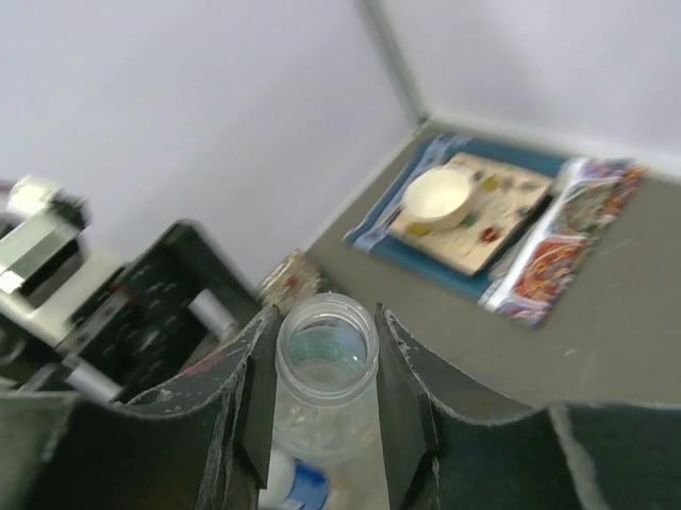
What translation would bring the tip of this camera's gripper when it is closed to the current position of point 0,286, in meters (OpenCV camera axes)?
(-0.166, -0.006, 0.057)

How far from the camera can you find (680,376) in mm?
453

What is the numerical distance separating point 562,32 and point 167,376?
0.662m

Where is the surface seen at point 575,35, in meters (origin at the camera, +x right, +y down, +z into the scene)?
(0.326, -0.310, 0.573)

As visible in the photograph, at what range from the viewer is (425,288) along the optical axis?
68.2cm

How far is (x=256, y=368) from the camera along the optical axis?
3.64 inches

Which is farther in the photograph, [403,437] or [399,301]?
[399,301]

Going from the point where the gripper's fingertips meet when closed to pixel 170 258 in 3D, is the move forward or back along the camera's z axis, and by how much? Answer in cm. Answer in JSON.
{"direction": "forward", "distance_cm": 12.4}

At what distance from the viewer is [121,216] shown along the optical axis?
71.6 centimetres

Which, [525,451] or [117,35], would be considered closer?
[525,451]

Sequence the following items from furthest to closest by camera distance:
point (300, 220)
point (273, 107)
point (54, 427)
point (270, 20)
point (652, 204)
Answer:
1. point (300, 220)
2. point (273, 107)
3. point (270, 20)
4. point (652, 204)
5. point (54, 427)

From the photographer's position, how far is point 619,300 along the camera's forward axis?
528mm

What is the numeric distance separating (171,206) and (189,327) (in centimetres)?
52.4

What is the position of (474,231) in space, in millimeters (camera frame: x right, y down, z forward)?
(220, -45, 687)

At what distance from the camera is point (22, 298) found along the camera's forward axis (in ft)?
0.714

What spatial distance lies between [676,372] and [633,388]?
46 mm

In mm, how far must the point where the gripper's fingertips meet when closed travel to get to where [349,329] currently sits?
14

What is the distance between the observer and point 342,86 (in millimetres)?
855

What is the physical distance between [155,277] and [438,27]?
2.323 feet

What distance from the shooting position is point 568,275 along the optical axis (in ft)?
1.866

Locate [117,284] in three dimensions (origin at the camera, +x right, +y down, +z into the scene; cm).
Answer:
(-13.5, 1.6, 25.0)

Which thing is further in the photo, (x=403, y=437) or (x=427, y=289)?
(x=427, y=289)

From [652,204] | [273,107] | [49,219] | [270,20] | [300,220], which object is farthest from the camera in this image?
[300,220]

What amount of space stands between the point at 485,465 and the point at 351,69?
902 millimetres

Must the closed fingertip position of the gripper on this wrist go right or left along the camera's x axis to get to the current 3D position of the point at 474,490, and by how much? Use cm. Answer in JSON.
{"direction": "right", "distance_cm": 2.1}

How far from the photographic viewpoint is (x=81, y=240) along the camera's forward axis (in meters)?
0.233

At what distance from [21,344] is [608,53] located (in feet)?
2.342
